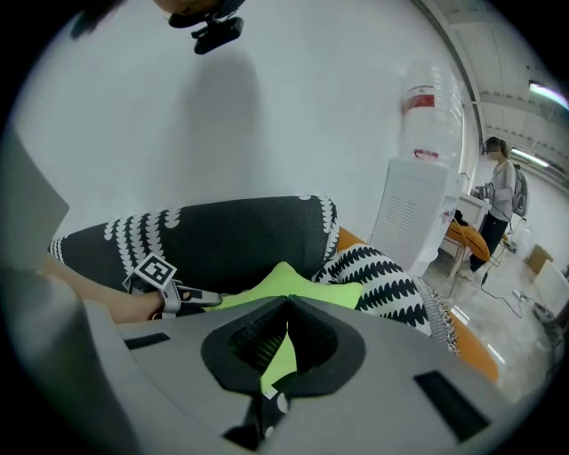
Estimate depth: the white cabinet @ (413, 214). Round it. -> 45 cm or so.
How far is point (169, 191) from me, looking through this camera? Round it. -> Somewhere near 32 cm.
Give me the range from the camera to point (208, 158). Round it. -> The depth is 32 cm.
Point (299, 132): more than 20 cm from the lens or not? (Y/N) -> Y.
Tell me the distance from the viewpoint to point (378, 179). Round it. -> It's about 54 cm away.
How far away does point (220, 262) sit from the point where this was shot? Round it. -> Roughly 36 cm.
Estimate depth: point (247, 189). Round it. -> Its depth is about 40 cm.
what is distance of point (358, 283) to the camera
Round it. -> About 32 cm.
